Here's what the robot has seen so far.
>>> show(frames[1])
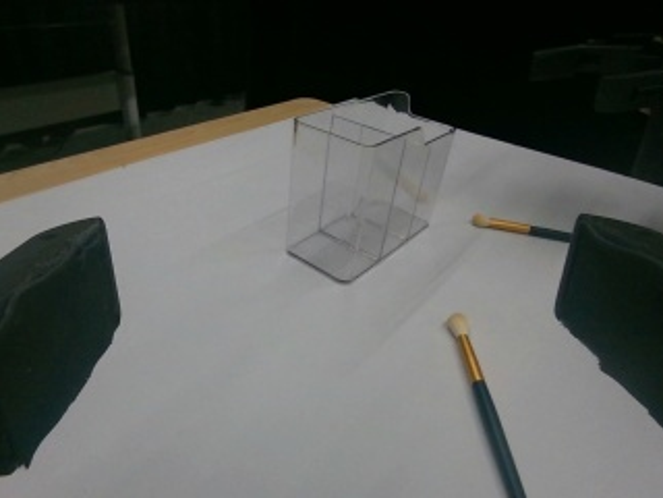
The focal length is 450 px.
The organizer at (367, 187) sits 275 mm from the camera.
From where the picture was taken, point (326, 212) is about 301 mm away.
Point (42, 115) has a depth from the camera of 1549 mm.
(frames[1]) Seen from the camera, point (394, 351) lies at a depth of 268 mm.
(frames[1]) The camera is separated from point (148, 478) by 187 mm.
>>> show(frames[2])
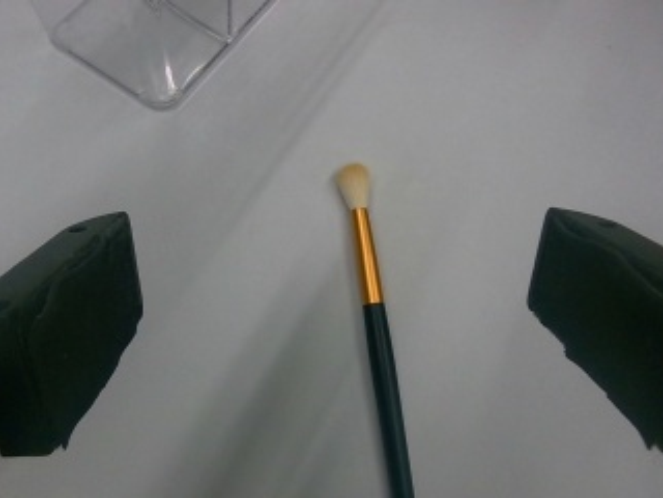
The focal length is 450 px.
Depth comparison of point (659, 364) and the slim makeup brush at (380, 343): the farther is the slim makeup brush at (380, 343).
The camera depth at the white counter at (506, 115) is 201 mm.
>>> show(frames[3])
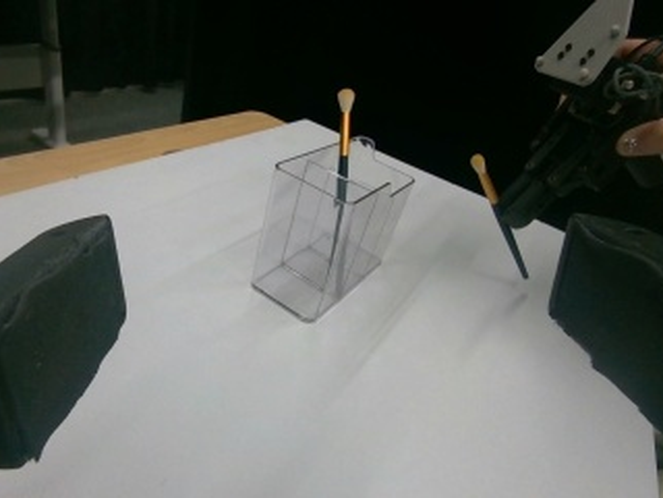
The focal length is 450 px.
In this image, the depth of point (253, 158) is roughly 550 mm.
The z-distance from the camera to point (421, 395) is 302 mm.
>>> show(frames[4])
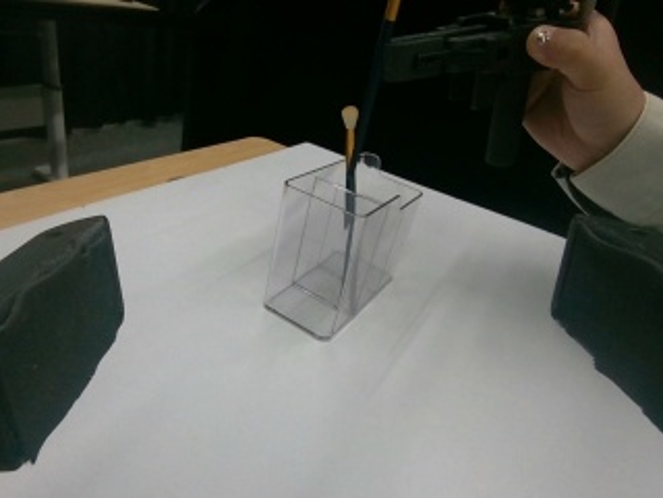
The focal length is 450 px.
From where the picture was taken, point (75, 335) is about 68 mm away.
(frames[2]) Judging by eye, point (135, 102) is 170 mm from the camera.
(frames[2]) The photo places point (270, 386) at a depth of 147 mm.
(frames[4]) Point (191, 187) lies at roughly 498 mm from the camera.
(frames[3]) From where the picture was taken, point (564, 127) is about 375 mm away.
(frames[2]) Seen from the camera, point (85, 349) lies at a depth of 72 mm.
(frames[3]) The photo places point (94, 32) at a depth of 2124 mm.
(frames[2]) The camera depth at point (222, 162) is 169 mm.
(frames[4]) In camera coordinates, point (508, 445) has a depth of 280 mm.
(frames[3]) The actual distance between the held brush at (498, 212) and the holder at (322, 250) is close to 175 mm.
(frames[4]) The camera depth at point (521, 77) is 329 mm.
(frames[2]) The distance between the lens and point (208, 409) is 142 mm.
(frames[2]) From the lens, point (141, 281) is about 150 mm away.
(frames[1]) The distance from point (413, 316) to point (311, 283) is 72 mm.
